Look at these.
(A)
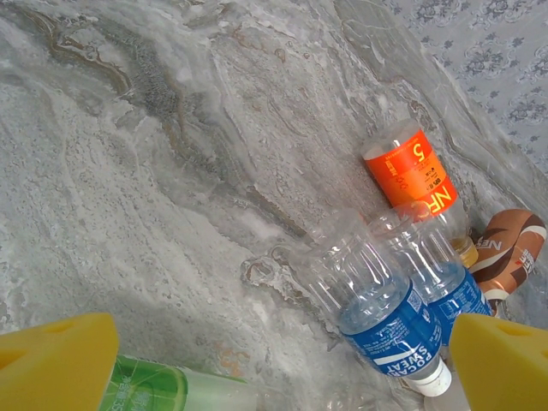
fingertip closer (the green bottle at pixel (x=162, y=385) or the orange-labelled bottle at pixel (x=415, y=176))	green bottle
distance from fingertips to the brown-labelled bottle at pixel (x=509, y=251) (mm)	356
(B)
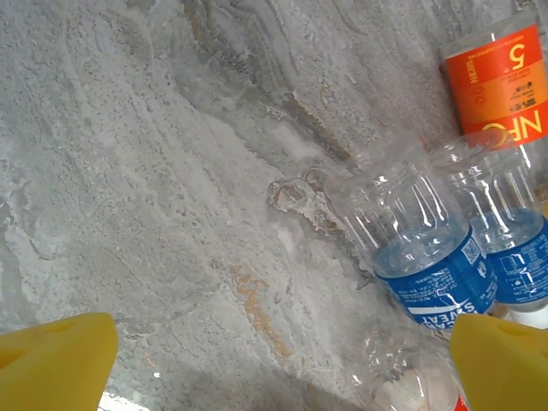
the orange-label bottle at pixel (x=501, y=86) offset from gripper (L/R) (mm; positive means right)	+152
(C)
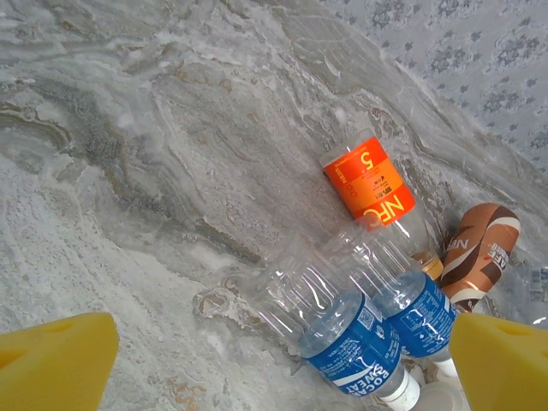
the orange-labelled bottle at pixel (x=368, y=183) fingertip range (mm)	232
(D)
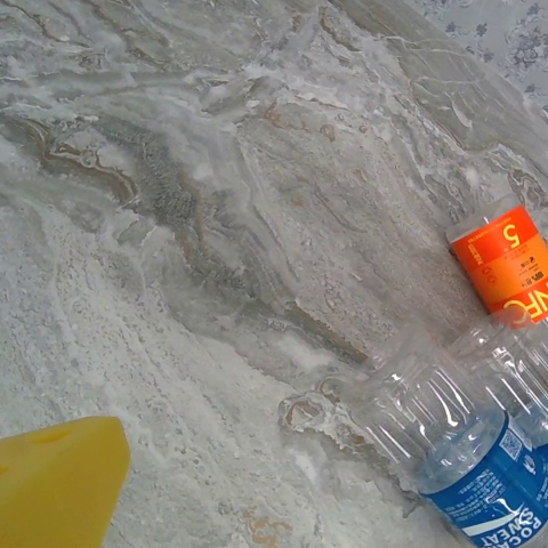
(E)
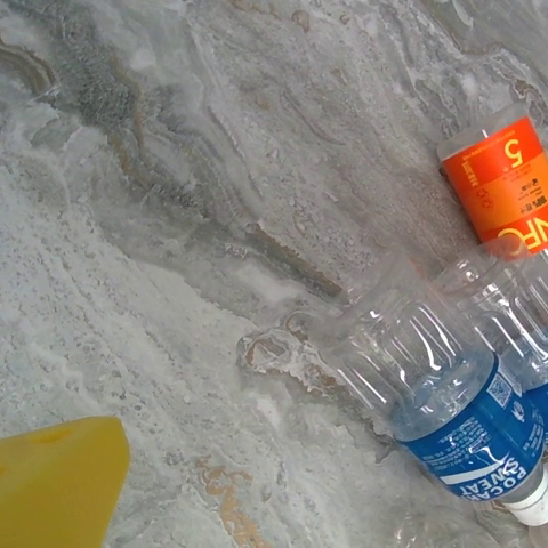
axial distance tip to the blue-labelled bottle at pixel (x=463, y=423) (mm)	88
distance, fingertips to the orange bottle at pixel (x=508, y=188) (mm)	215
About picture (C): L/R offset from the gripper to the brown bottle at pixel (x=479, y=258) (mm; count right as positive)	+203
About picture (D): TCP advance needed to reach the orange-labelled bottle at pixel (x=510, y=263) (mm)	211
